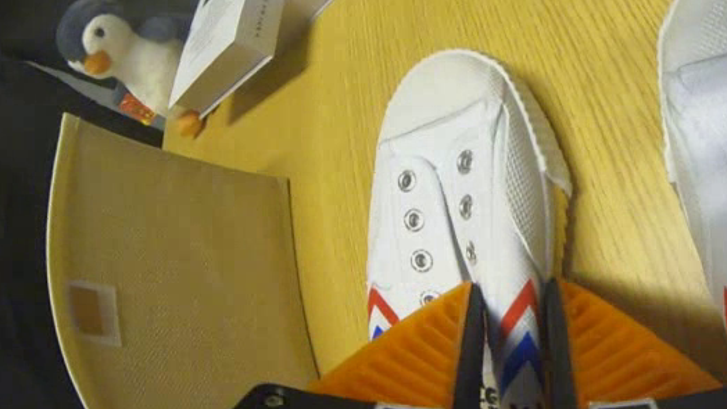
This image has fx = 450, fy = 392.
**Need depth of the surface at column 508, row 308 from the camera. Tell me briefly.**
Close to 5.2 inches.

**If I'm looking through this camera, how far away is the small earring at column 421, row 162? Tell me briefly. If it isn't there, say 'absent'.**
absent

